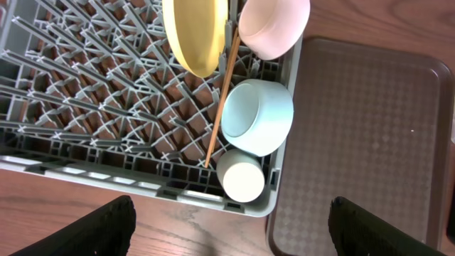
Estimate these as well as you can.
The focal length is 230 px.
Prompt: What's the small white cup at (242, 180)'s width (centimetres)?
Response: Somewhere near 6.0 cm.

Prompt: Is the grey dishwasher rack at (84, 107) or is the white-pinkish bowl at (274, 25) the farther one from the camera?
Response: The grey dishwasher rack is more distant.

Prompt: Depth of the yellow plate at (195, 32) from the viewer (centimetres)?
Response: Estimated at 35.4 cm.

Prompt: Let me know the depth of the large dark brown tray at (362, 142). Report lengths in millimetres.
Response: Roughly 424 mm from the viewpoint.

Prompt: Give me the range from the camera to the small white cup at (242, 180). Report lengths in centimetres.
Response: Estimated at 31.7 cm.

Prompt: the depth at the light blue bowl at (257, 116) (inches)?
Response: It's about 11.9 in away.

